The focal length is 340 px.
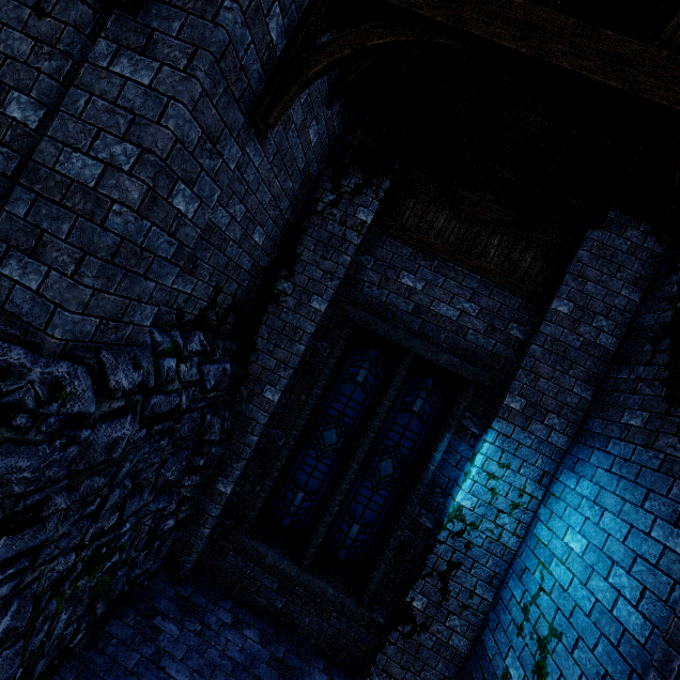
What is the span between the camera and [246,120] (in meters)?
2.77

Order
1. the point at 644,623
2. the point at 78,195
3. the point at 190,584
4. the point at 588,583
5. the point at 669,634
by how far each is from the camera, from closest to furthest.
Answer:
1. the point at 78,195
2. the point at 669,634
3. the point at 644,623
4. the point at 588,583
5. the point at 190,584

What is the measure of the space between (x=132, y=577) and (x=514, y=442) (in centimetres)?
510

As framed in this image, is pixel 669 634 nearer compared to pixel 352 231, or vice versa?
pixel 669 634

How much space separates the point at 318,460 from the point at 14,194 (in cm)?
471

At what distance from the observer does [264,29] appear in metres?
2.49

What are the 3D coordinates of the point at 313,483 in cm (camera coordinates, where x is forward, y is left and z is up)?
(548, 42, -230)

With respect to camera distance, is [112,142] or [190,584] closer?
[112,142]

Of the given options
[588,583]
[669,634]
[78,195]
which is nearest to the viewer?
[78,195]

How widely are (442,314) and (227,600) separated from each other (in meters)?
5.21

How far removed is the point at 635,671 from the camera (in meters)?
2.69

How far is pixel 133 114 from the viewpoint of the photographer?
2191 mm

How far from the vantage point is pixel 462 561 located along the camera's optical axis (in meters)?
4.58

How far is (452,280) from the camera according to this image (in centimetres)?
517

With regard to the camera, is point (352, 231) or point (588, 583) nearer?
point (588, 583)

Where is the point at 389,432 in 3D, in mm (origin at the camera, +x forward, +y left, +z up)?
(5432, -791, -1466)

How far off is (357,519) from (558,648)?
2.75 metres

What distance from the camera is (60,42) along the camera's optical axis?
2.28 metres

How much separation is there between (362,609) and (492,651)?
1666 millimetres

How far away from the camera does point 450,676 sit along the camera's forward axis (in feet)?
14.7

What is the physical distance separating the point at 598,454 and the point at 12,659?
576cm

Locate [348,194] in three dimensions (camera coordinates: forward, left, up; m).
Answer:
(5.13, -0.12, 2.19)

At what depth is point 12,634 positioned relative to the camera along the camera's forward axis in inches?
92.1
